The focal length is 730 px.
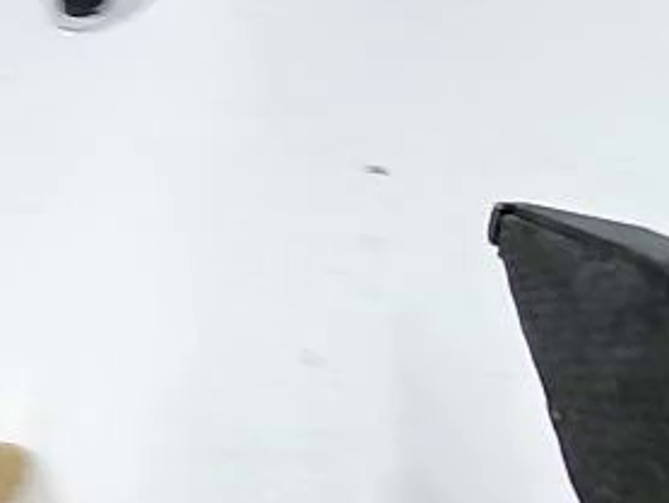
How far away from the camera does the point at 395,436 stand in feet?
0.550

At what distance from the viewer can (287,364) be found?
0.603 ft

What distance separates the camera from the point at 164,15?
277mm

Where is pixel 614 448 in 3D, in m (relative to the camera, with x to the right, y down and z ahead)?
(0.027, 0.019, 0.081)

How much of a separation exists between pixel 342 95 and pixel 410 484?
4.57 inches

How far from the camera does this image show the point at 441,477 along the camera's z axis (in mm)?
161

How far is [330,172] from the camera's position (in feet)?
0.693

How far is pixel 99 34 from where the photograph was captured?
0.284m

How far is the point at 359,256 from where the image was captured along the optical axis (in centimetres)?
19.4

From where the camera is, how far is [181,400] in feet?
0.609

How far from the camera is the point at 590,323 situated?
8.4cm

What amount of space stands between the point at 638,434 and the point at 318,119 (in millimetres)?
161

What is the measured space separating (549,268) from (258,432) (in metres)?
0.103

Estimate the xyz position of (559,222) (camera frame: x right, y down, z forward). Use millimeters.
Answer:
(26, -4, 92)

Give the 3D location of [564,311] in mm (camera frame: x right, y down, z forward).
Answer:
(25, 6, 90)
